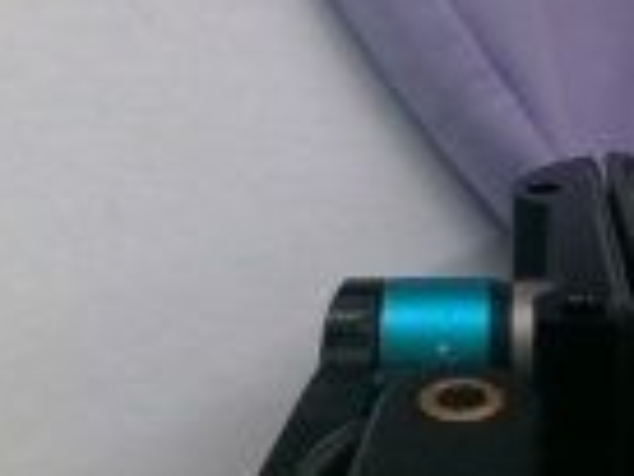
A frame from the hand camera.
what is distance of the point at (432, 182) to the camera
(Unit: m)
About 0.123 m.
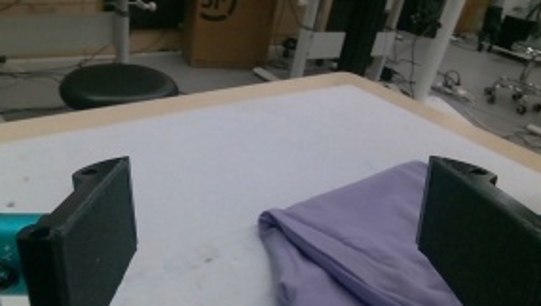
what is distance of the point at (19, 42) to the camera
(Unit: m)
About 1.609 m.
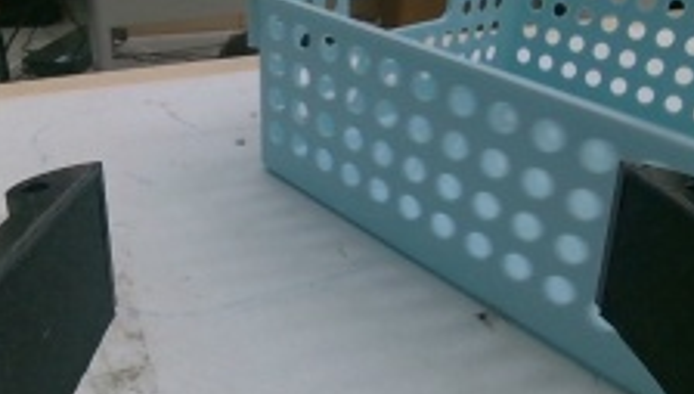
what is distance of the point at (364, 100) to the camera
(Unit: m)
About 0.245 m.
